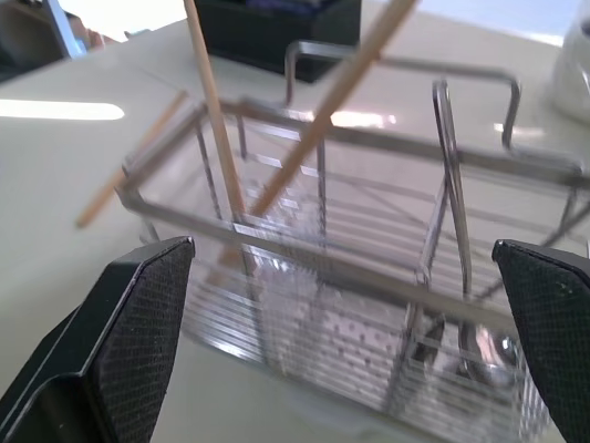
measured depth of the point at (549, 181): 8 inches
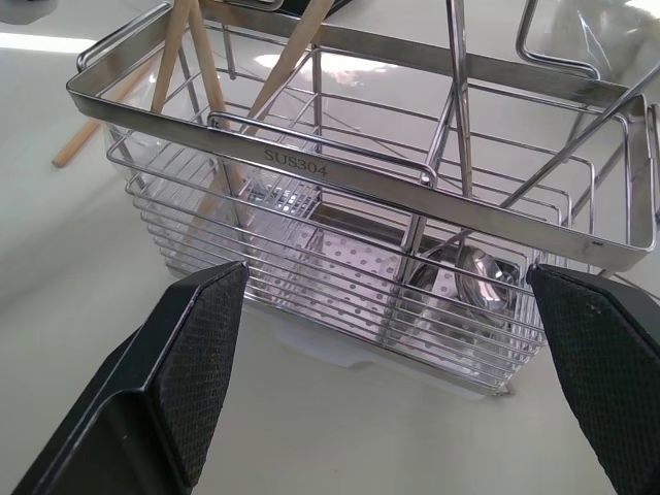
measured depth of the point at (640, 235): 5 inches
